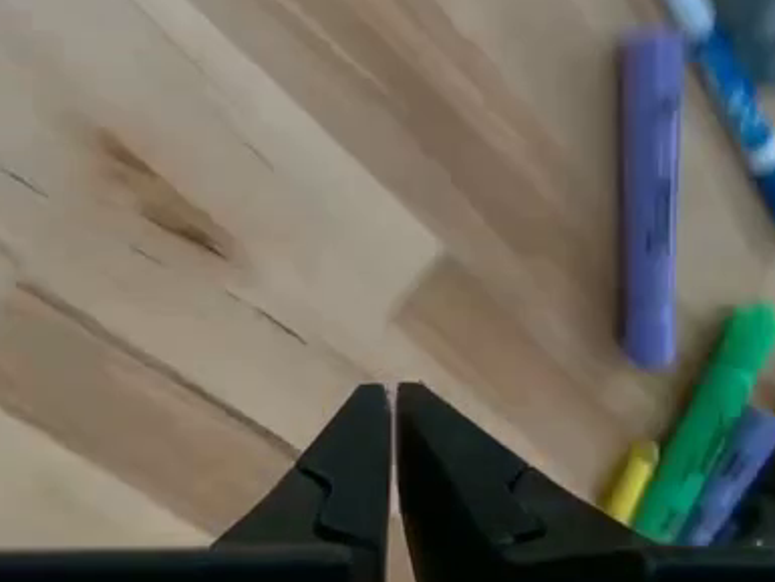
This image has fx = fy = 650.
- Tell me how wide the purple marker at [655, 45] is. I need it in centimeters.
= 1.9
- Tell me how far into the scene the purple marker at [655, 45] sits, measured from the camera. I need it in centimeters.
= 22.5
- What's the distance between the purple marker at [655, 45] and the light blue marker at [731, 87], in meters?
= 0.038
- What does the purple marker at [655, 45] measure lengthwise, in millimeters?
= 127
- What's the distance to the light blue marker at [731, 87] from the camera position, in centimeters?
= 23.7
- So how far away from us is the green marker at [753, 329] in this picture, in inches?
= 10.6
